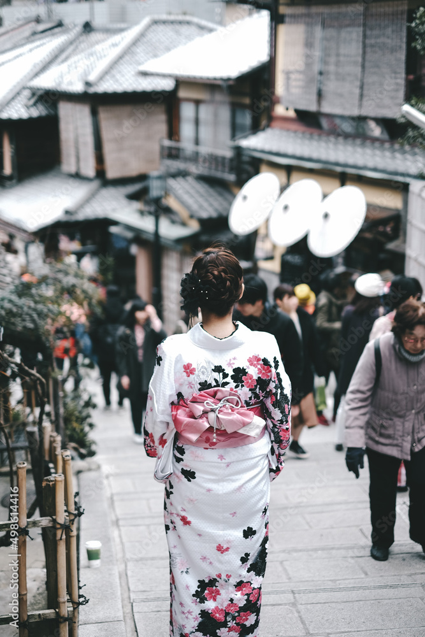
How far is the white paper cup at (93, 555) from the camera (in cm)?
439.8
